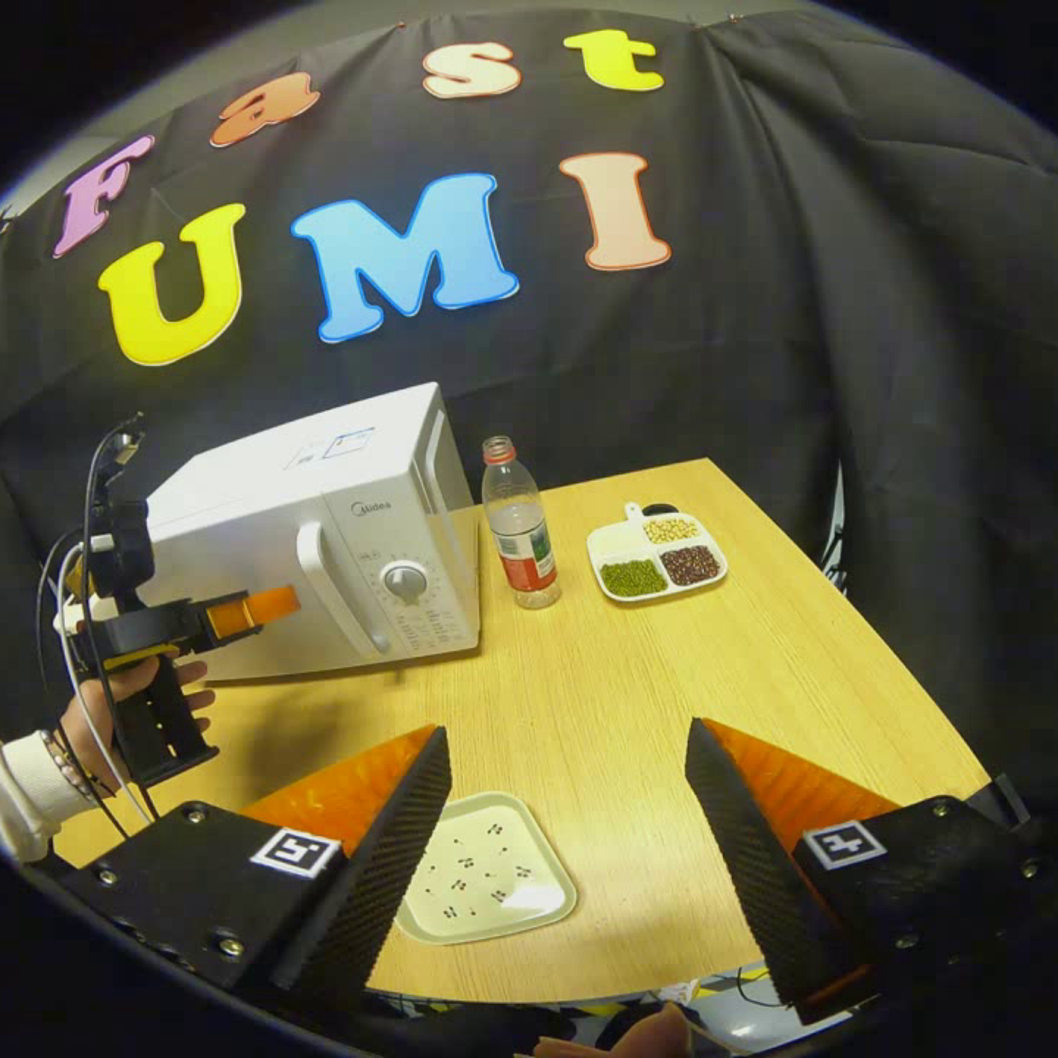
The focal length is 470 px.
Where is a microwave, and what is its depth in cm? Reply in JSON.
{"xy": [328, 509], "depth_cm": 35.9}
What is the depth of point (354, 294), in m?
0.590
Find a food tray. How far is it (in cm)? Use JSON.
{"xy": [614, 541], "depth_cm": 60.3}
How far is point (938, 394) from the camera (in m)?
0.499
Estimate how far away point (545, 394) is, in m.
0.739
